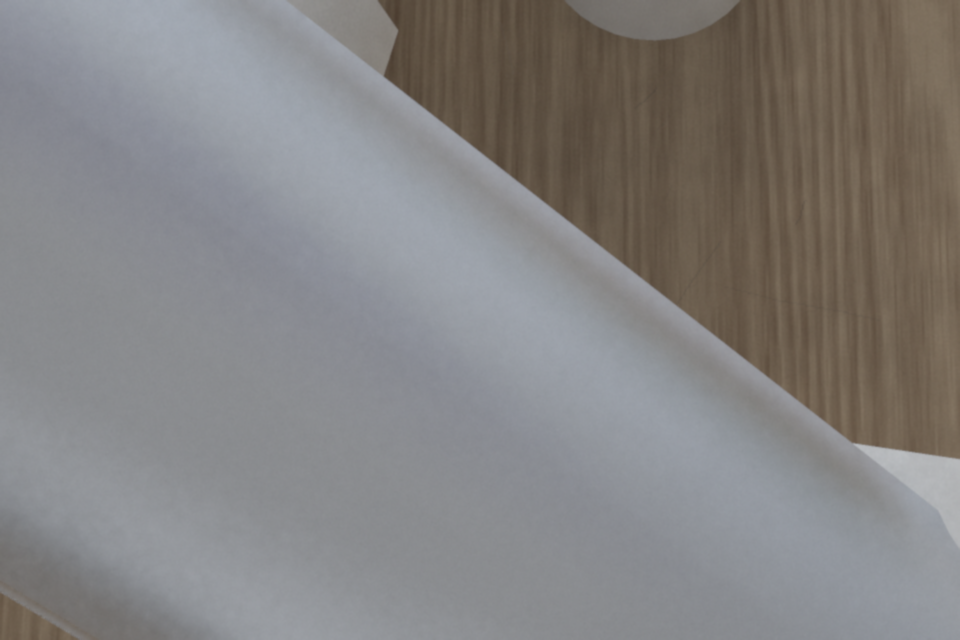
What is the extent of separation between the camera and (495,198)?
162 millimetres

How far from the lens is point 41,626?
49.8 centimetres

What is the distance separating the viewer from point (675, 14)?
504mm

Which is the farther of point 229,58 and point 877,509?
point 877,509

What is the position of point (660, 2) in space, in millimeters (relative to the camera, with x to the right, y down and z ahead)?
(56, -99, 493)

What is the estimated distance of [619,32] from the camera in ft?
1.72

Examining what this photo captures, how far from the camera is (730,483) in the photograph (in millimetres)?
162

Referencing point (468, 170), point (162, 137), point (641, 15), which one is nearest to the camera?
point (162, 137)

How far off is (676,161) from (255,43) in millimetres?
383

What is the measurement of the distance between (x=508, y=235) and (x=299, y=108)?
25 mm

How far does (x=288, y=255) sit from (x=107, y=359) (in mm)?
18

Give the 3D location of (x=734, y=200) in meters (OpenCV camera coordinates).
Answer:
(0.083, -0.039, 0.519)

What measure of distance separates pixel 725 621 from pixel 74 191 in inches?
2.97

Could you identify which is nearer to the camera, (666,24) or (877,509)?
(877,509)

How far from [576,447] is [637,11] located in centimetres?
36.9

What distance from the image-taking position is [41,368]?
0.448 ft

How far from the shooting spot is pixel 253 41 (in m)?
0.15

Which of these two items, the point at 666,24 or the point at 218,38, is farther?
the point at 666,24

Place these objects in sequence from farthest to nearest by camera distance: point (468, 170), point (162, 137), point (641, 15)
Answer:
point (641, 15)
point (468, 170)
point (162, 137)

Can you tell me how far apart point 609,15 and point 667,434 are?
1.220ft

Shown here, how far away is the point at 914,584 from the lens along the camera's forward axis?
6.80 inches

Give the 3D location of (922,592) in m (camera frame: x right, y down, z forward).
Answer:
(0.048, 0.030, 0.173)

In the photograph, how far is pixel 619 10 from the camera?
50.6cm
